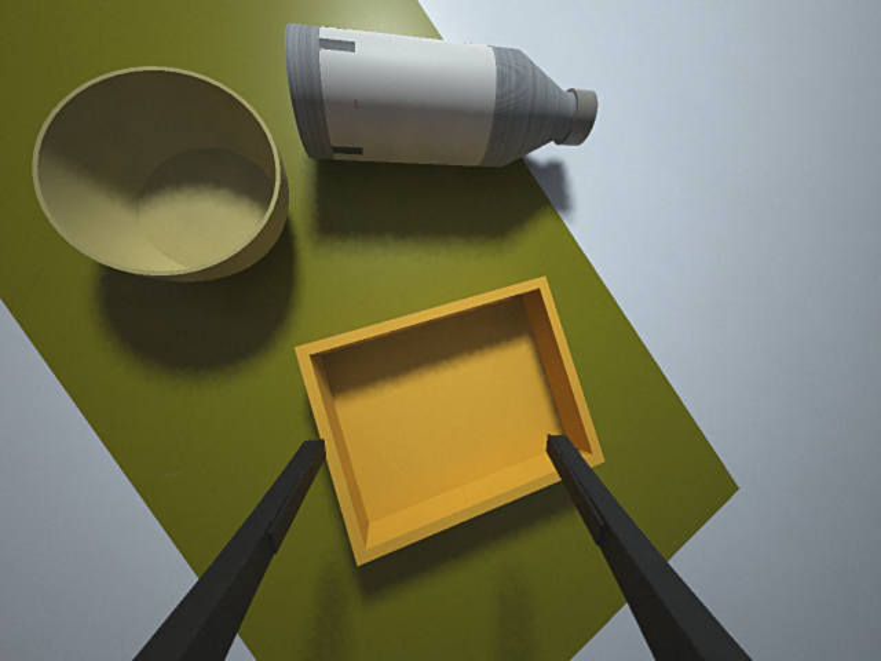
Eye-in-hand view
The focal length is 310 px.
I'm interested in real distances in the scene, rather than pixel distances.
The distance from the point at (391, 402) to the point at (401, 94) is 166 millimetres.
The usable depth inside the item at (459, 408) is 25 millimetres.
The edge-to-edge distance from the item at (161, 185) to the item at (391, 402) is 50 millimetres.
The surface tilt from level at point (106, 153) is 72°.
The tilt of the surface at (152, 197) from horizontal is 0°.
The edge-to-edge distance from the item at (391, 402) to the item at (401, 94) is 75 millimetres.
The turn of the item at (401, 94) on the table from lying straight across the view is 3°.
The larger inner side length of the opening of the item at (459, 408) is 134 millimetres.
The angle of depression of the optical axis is 80°.
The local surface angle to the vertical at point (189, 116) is 19°.
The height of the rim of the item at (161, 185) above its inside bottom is 39 millimetres.
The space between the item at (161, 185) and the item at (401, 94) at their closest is 13 millimetres.
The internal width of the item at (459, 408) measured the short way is 103 millimetres.
